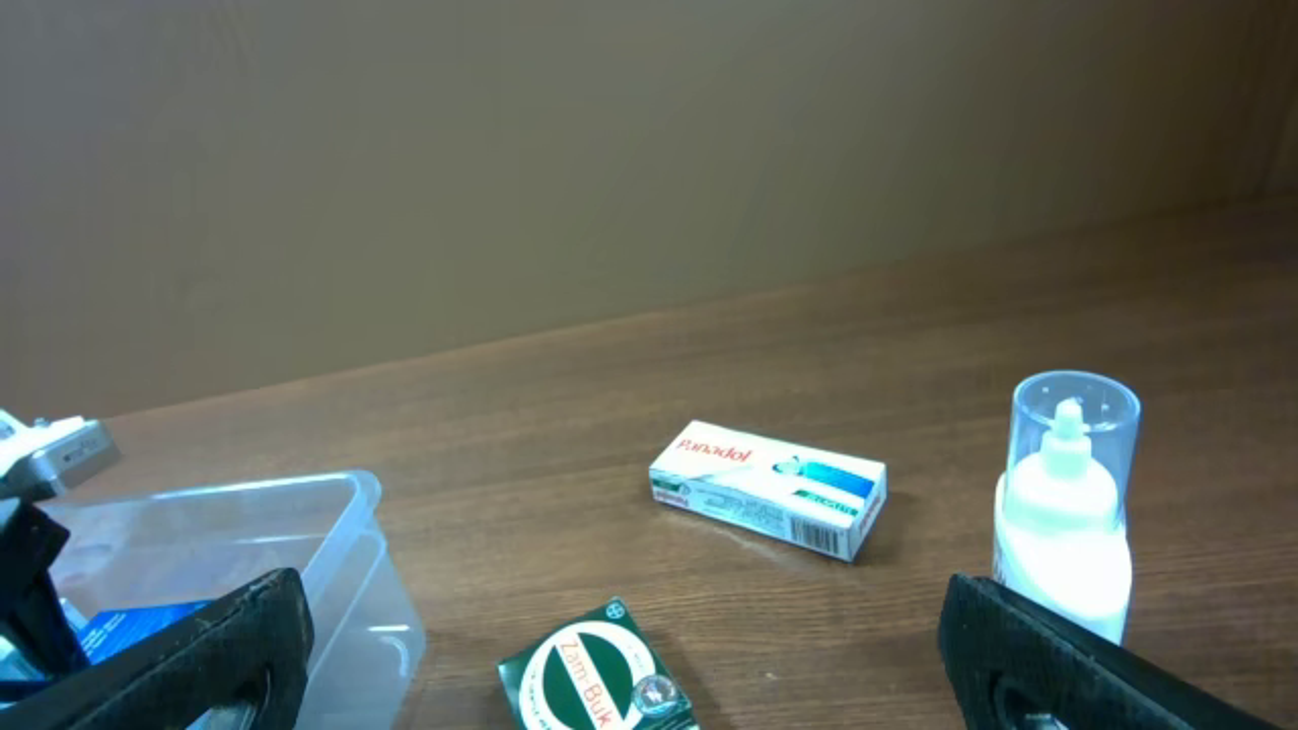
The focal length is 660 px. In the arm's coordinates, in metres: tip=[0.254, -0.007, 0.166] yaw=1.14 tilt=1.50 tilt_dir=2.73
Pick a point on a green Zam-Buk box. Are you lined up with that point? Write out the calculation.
Green Zam-Buk box: pixel (589, 682)
Spot straight below the gripper: below the image
Offset right in the image ≈ -0.055 m
Offset up in the image ≈ 0.100 m
Image right, in the arm's axes = (cos(yaw), sin(yaw)) = (cos(1.14), sin(1.14)) = (0.418, 0.909)
Image up, in the arm's axes = (-sin(yaw), cos(yaw)) = (-0.909, 0.418)
Move = offset right · image right + offset up · image up = -0.055 · (0.418, 0.909) + 0.100 · (-0.909, 0.418) = (-0.114, -0.008) m
Target = tip + move = (0.254, -0.007) + (-0.114, -0.008) = (0.140, -0.015) m
Distance to move = √((-0.114)² + (-0.008)²) = 0.114 m
Lined up (within 0.02 m)? 0.114 ≥ 0.02, so no
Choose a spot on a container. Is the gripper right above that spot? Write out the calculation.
Container: pixel (173, 546)
Spot straight below the gripper: below the image
Offset right in the image ≈ -0.268 m
Offset up in the image ≈ 0.175 m
Image right, in the arm's axes = (cos(yaw), sin(yaw)) = (cos(1.14), sin(1.14)) = (0.418, 0.909)
Image up, in the arm's axes = (-sin(yaw), cos(yaw)) = (-0.909, 0.418)
Move = offset right · image right + offset up · image up = -0.268 · (0.418, 0.909) + 0.175 · (-0.909, 0.418) = (-0.271, -0.170) m
Target = tip + move = (0.254, -0.007) + (-0.271, -0.170) = (-0.017, -0.177) m
Distance to move = √((-0.271)² + (-0.170)²) = 0.320 m
Lined up (within 0.02 m)? 0.320 ≥ 0.02, so no
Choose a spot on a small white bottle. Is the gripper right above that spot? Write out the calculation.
Small white bottle: pixel (1061, 558)
Spot straight below the gripper: below the image
Offset right in the image ≈ 0.102 m
Offset up in the image ≈ 0.069 m
Image right, in the arm's axes = (cos(yaw), sin(yaw)) = (cos(1.14), sin(1.14)) = (0.418, 0.909)
Image up, in the arm's axes = (-sin(yaw), cos(yaw)) = (-0.909, 0.418)
Move = offset right · image right + offset up · image up = 0.102 · (0.418, 0.909) + 0.069 · (-0.909, 0.418) = (-0.020, 0.122) m
Target = tip + move = (0.254, -0.007) + (-0.020, 0.122) = (0.234, 0.115) m
Distance to move = √((-0.020)² + 0.122²) = 0.124 m
Lined up (within 0.02 m)? 0.124 ≥ 0.02, so no
